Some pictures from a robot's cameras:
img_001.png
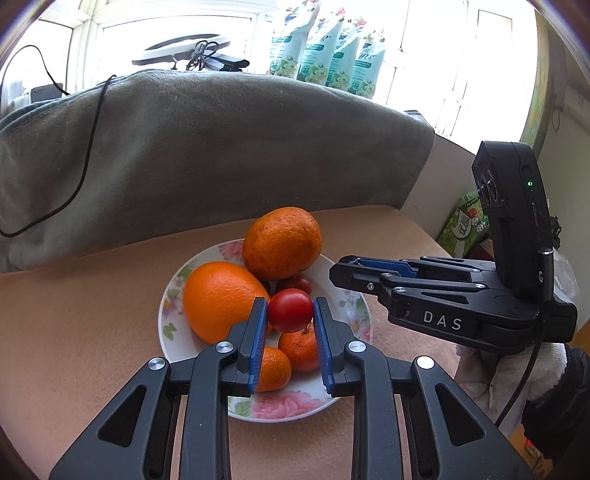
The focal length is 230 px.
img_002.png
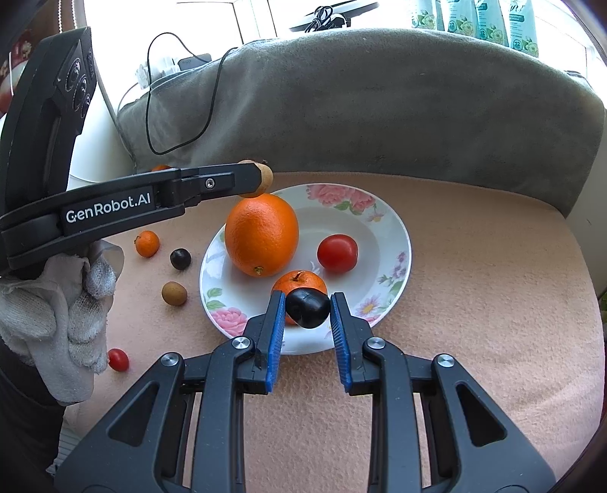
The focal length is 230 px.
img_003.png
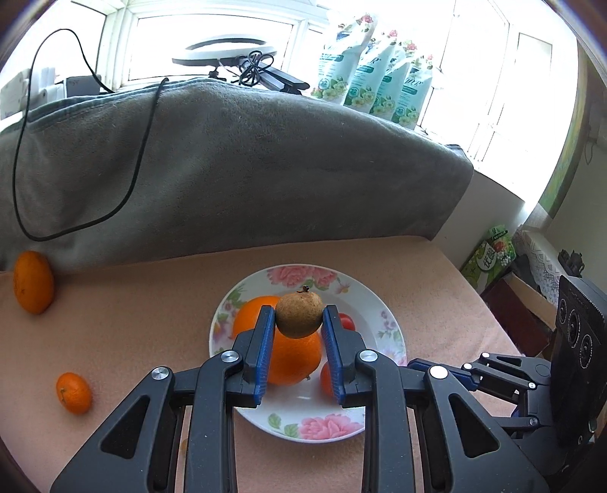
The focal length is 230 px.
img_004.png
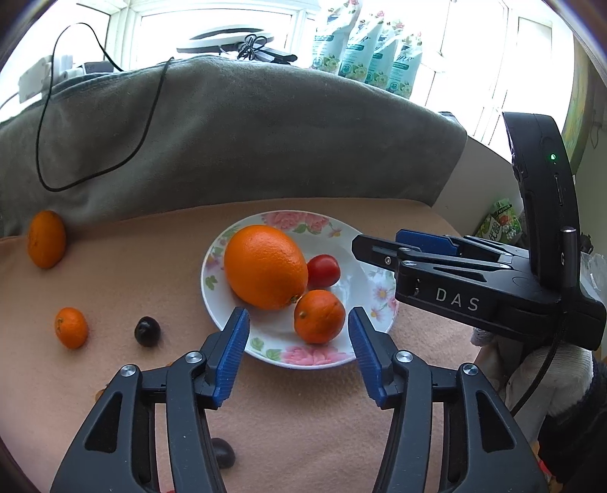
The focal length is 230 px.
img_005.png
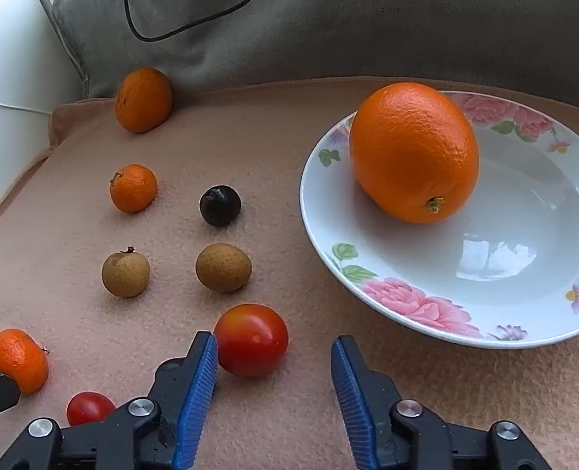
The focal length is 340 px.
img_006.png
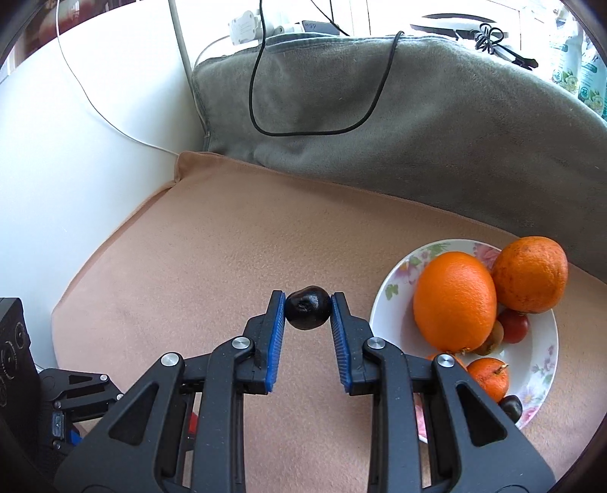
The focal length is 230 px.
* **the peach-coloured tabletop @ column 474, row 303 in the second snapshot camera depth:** 15 centimeters
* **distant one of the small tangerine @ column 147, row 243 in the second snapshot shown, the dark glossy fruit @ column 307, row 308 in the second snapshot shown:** the small tangerine
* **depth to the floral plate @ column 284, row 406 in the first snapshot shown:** 12 centimeters
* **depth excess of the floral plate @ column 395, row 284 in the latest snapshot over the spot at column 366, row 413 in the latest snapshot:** 4 centimeters
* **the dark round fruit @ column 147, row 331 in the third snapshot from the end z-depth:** 15 centimeters
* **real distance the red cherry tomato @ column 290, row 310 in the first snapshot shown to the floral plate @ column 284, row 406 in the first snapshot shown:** 8 centimeters
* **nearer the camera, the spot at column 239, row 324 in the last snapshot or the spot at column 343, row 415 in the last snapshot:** the spot at column 343, row 415 in the last snapshot
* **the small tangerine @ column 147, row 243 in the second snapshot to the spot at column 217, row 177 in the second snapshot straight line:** 23 centimeters
